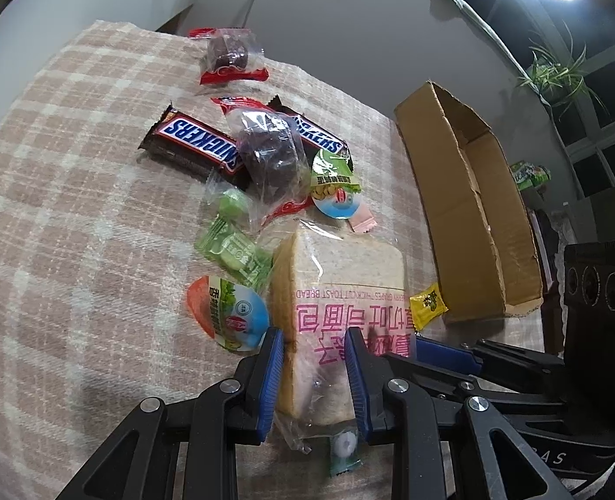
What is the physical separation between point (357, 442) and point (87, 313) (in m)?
0.179

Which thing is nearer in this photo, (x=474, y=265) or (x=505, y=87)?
(x=474, y=265)

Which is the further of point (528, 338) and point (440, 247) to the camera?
point (528, 338)

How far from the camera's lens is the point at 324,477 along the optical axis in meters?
0.124

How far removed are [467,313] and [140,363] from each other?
9.35 inches

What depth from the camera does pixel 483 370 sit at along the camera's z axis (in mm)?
137

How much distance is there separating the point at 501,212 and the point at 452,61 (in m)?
0.463

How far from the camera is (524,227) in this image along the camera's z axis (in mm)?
272

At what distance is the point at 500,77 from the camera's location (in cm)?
45.9

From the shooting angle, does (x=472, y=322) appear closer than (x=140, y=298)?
No

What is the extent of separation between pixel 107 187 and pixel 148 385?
0.365ft

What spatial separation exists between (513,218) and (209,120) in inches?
14.61

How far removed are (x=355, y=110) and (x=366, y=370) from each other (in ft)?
0.809

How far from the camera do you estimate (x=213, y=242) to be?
143 millimetres

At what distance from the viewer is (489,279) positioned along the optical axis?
176mm

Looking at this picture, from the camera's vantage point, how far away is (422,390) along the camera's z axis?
70 millimetres

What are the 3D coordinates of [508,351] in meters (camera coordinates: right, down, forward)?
(0.133, 0.065, 0.131)

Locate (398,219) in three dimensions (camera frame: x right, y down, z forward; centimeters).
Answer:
(7.9, -2.7, 22.4)

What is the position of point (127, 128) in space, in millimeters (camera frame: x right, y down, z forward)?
(-119, -82, 135)

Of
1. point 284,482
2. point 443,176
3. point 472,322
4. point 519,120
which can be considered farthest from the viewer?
point 519,120

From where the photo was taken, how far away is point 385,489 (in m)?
0.137

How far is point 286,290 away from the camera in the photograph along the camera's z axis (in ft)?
0.422

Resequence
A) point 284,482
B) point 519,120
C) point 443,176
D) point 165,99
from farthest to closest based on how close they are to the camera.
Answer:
1. point 519,120
2. point 443,176
3. point 165,99
4. point 284,482
